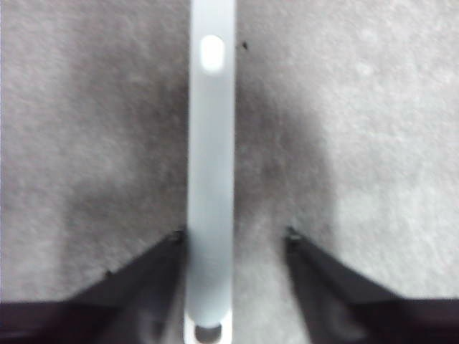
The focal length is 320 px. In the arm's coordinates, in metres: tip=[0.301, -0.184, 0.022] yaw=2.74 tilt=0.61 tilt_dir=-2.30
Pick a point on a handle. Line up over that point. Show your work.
Handle: at (211, 179)
Where the gripper would land: (234, 238)
Offset right in the image ≈ -0.012 m
Offset up in the image ≈ 0.022 m
Image right, in the arm's axes = (cos(yaw), sin(yaw)) = (cos(2.74), sin(2.74)) = (-0.920, 0.391)
Image up, in the arm's axes = (-sin(yaw), cos(yaw)) = (-0.391, -0.920)
Move = offset right × image right + offset up × image up = -0.012 × (-0.920, 0.391) + 0.022 × (-0.391, -0.920) = (0.002, -0.025) m
New position = tip + move = (0.301, -0.184) + (0.002, -0.025) = (0.303, -0.209) m
Distance to move = √(0.002² + (-0.025)²) = 0.025 m
Lined up to begin with (within 0.02 m)? 0.025 ≥ 0.02, so no
